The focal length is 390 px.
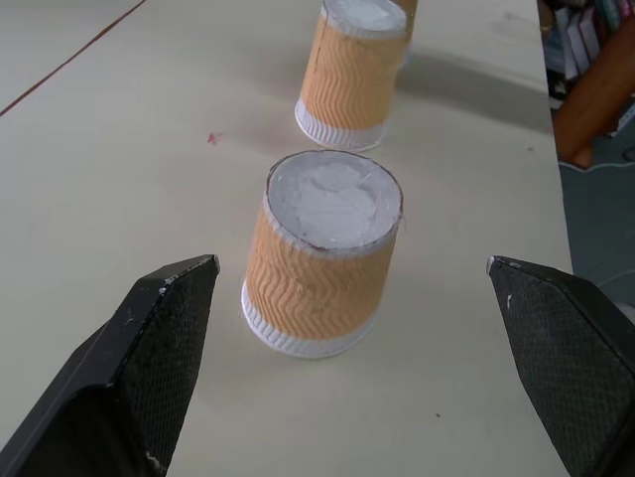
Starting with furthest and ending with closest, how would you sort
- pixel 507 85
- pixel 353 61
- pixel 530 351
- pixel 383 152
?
pixel 507 85 > pixel 383 152 > pixel 353 61 > pixel 530 351

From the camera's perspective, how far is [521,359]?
8.7cm

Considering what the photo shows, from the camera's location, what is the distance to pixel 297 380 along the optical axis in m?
0.194

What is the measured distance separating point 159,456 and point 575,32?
62.00 inches

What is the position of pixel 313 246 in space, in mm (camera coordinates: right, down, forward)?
(-2, 3, 139)

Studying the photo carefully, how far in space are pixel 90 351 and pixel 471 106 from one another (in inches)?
14.18

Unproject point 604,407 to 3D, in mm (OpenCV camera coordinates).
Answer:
(47, 28, 63)

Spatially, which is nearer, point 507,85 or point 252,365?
point 252,365

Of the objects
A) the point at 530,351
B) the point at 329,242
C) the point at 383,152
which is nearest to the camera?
the point at 530,351

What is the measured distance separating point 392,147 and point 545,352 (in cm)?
23.9

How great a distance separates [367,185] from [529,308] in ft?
0.284

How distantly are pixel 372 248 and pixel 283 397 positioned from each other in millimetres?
92

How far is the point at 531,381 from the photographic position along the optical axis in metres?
0.083

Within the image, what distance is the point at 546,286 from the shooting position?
0.076 m

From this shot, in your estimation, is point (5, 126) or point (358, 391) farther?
point (5, 126)

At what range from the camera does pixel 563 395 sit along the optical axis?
0.073 metres

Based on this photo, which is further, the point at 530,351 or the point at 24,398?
the point at 24,398

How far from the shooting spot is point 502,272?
0.090 m

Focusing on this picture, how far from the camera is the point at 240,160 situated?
0.272 m

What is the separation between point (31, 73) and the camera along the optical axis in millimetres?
292

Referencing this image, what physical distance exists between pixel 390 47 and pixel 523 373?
0.670 feet

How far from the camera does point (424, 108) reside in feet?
1.090

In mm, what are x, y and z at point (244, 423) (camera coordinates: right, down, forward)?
(-34, 85, 179)
